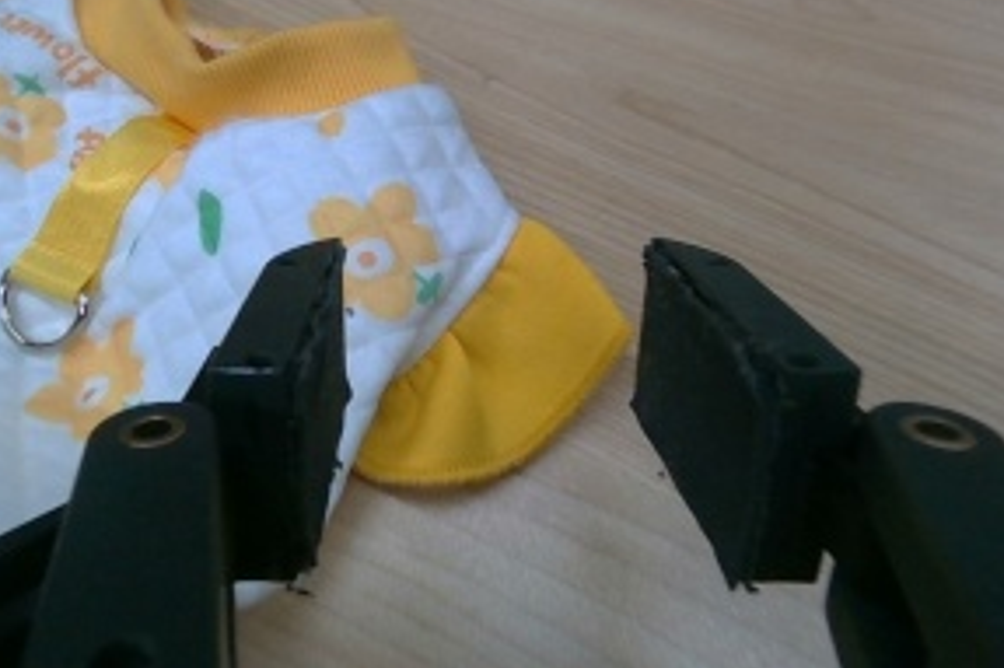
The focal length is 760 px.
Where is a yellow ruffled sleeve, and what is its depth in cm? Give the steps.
Position in the image: (502, 358)
Endpoints: (412, 489), (587, 270)
Size in pixels = √((587 − 412)² + (489 − 270)²) = 280 px
True size ≈ 5.6 cm
Depth = focal length × true size / size in pixels = 760 × 5.6 / 280 = 15.2 cm
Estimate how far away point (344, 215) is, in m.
0.154
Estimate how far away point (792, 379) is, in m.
0.068
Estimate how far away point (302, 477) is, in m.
0.074
